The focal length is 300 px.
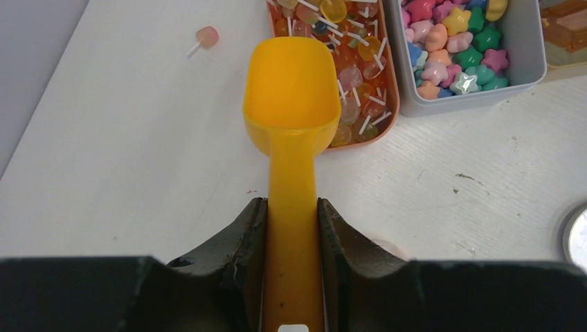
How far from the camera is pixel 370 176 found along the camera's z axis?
30.5cm

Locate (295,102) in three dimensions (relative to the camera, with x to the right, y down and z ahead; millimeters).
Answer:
(-1, -36, 161)

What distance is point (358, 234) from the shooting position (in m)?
0.097

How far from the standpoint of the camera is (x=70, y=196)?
1.195 ft

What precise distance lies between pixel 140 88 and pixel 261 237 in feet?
1.049

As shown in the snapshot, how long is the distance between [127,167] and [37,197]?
134 millimetres

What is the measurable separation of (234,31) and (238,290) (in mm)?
322

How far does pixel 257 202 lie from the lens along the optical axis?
134 mm

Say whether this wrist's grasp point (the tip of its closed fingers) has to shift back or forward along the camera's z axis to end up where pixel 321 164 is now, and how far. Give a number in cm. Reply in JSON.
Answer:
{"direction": "forward", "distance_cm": 16.3}

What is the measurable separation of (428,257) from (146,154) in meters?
0.325

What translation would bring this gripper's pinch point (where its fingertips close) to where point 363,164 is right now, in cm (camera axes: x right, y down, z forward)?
(6.9, -2.3, 15.6)

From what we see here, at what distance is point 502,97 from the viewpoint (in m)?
0.258

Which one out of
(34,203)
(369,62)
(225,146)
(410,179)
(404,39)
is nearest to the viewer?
(404,39)

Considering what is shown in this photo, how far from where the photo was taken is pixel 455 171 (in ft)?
0.956

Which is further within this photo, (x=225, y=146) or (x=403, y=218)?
(x=225, y=146)

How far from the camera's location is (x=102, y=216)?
14.04 inches

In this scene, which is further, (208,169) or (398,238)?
(208,169)

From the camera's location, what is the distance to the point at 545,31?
0.856ft

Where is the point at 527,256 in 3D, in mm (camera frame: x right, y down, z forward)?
(217, 83, 281)

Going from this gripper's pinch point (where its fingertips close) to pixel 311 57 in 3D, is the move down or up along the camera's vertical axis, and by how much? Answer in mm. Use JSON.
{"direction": "up", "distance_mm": 83}

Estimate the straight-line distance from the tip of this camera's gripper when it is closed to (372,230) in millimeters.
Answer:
179

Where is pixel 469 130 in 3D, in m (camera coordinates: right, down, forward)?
(0.167, -0.037, 0.289)

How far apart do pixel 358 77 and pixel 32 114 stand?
404mm

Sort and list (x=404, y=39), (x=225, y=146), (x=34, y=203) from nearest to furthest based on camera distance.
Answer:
(x=404, y=39) → (x=225, y=146) → (x=34, y=203)

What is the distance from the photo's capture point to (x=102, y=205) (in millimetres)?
356

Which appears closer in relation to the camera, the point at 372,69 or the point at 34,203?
the point at 372,69

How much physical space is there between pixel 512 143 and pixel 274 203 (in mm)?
268
